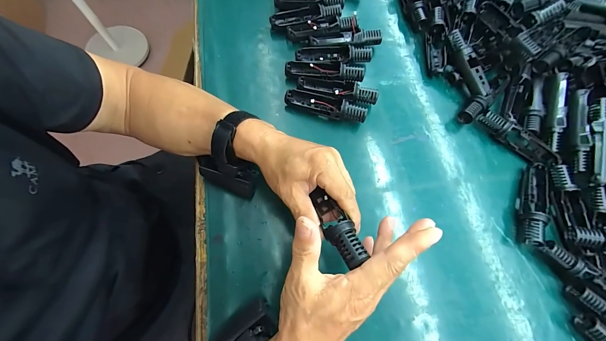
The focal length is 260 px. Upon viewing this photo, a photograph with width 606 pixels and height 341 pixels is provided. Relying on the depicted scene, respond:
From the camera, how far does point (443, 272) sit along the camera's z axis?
328mm

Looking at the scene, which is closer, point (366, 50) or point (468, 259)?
point (468, 259)

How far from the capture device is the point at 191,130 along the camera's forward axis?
30.3cm

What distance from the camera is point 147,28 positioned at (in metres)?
1.587

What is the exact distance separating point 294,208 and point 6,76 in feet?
0.857

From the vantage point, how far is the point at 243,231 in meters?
0.328

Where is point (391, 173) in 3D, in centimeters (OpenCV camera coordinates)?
(12.8, 0.4, 37.0)

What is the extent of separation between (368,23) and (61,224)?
524 millimetres

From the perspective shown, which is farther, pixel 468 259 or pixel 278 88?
pixel 278 88

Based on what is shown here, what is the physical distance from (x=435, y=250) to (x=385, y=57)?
0.324 meters

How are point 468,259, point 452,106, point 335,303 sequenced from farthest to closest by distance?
point 452,106 > point 468,259 > point 335,303

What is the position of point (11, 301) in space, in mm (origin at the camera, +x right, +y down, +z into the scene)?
(-221, 99, 194)

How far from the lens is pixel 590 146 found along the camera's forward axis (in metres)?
0.354

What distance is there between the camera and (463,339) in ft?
0.991

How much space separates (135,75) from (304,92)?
22.0 centimetres

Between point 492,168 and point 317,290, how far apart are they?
1.117ft

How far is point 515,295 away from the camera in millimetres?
324

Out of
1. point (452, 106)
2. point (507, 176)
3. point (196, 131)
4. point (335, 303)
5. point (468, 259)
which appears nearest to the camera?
point (335, 303)

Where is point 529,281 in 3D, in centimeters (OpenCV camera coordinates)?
(29.4, 14.4, 33.3)

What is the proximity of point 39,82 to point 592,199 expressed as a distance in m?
0.658

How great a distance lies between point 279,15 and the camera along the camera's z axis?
0.434 m

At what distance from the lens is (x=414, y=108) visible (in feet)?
1.339
